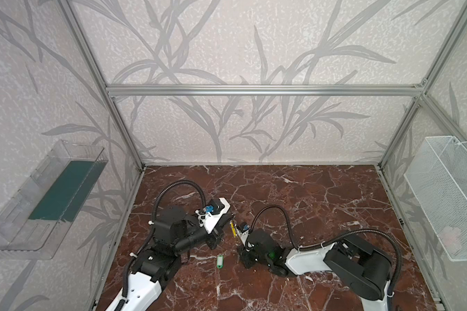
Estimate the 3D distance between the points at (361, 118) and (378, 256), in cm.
74.5
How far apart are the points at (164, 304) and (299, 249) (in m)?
0.494
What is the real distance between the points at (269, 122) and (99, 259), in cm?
86.3
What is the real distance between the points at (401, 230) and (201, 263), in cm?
79.4
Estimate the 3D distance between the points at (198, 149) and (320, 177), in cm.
59.5
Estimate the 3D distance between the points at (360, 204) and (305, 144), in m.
0.364
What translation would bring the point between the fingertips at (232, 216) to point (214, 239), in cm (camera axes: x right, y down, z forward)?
-3.8, 4.8, -9.2
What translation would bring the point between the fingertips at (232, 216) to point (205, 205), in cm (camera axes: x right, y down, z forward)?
-5.4, -4.1, -13.1
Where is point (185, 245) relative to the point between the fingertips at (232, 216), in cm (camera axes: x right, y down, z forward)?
-10.5, 5.6, -11.7
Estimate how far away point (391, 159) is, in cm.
122.5
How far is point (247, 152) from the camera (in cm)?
123.2
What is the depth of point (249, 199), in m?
1.105
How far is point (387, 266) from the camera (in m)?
0.534
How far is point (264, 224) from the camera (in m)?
1.029
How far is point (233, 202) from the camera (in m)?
1.097
